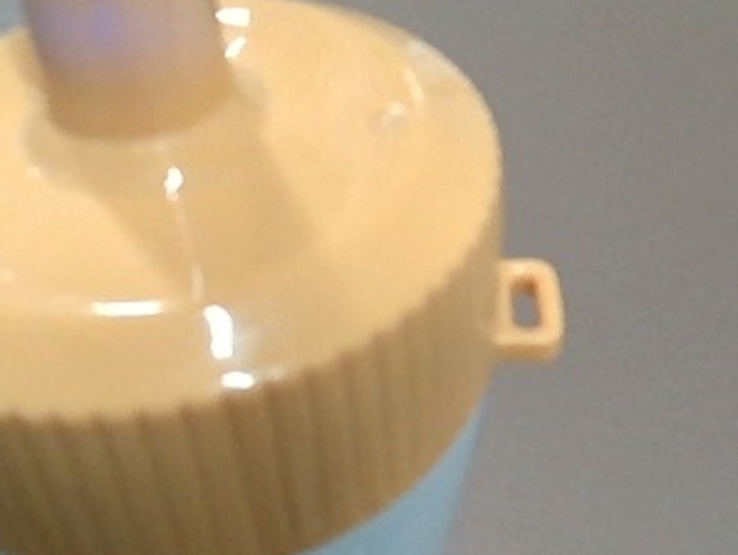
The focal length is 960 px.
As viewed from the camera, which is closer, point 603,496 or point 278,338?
point 278,338

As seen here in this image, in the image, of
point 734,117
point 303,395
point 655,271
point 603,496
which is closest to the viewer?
point 303,395

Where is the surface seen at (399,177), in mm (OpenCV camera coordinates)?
(2, -7, 71)

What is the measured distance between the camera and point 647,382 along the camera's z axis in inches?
9.57

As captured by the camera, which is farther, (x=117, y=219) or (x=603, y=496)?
(x=603, y=496)

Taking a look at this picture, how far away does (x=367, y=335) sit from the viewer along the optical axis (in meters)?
0.06

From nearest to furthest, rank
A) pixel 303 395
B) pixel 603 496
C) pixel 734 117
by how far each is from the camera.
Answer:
pixel 303 395 → pixel 603 496 → pixel 734 117

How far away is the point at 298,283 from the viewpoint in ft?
0.21

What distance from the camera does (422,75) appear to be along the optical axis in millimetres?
78

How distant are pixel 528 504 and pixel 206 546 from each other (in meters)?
0.17

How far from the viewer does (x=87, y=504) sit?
0.06 m

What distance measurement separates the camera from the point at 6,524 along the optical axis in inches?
2.46

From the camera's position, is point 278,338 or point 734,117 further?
point 734,117

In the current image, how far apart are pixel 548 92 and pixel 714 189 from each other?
0.06 m

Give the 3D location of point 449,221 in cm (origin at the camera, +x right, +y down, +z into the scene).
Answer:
(0.6, -0.4, 6.8)

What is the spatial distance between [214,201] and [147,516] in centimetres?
2.2

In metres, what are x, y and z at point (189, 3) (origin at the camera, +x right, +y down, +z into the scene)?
(-0.012, -0.018, 0.064)

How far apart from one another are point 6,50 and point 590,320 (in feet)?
0.66

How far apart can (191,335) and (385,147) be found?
0.02 m

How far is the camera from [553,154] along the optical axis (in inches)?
11.28

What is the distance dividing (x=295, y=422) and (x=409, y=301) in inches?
0.43

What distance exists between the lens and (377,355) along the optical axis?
2.46 inches

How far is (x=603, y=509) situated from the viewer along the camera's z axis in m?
0.22
